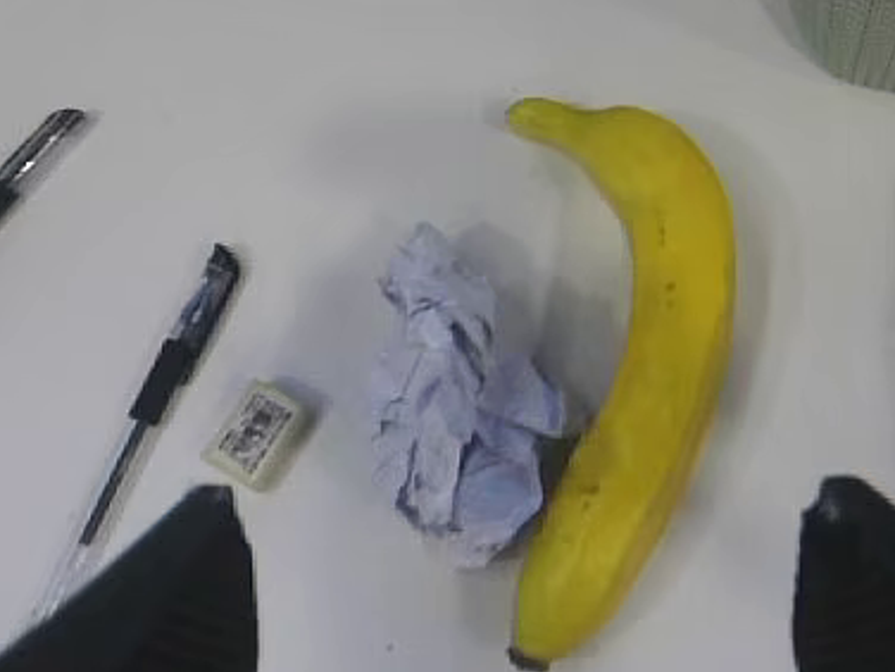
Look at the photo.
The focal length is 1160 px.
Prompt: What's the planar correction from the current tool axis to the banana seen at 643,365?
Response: 1.7 inches right, then 4.1 inches down

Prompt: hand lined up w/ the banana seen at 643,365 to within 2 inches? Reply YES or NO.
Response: NO

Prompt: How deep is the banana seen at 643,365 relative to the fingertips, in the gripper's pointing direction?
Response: about 8.6 inches

